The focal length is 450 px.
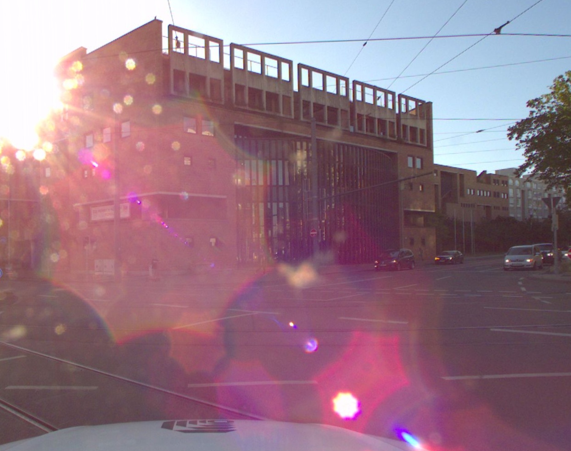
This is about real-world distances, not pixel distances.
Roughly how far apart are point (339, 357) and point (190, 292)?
12723 millimetres

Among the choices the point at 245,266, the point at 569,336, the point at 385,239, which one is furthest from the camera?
the point at 385,239

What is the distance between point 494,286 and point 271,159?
83.0 feet

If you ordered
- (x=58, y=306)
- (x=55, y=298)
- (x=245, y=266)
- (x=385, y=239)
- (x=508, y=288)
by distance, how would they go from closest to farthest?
(x=58, y=306) < (x=55, y=298) < (x=508, y=288) < (x=245, y=266) < (x=385, y=239)

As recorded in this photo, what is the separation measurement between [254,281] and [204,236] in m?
10.9

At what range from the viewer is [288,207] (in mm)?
45748

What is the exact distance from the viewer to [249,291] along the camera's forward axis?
18.1m

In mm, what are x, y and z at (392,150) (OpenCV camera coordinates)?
(11632, -8449, 56009)

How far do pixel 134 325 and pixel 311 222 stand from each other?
33.7 m

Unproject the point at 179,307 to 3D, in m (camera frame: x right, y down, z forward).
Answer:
(-3.01, 2.28, 12.10)

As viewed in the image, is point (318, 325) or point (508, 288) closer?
point (318, 325)

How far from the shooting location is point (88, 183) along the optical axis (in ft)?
126

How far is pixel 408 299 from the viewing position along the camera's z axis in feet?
47.4

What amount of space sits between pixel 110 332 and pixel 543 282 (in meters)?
18.2

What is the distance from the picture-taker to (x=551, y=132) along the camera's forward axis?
36971 millimetres

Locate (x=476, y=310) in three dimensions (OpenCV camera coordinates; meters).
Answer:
(4.39, 2.05, 11.80)

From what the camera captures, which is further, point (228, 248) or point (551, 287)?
point (228, 248)

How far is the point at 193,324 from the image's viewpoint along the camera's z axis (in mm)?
9265

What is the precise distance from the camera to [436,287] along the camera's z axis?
19.1m

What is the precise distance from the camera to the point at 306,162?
42.3 metres

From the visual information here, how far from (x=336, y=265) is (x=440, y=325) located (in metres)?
33.7

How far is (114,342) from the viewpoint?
295 inches
